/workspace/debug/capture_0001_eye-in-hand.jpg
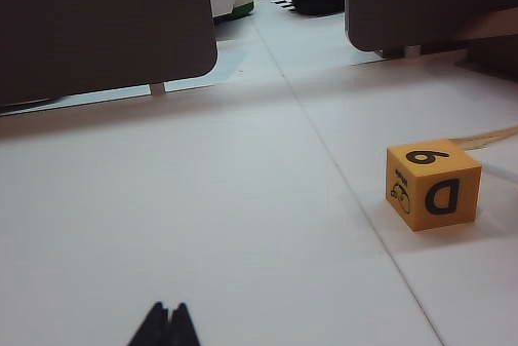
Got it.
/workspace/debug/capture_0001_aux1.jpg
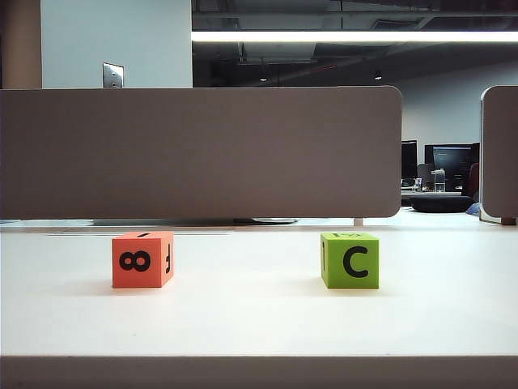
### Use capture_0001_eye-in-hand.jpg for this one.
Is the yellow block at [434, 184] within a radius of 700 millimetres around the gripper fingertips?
yes

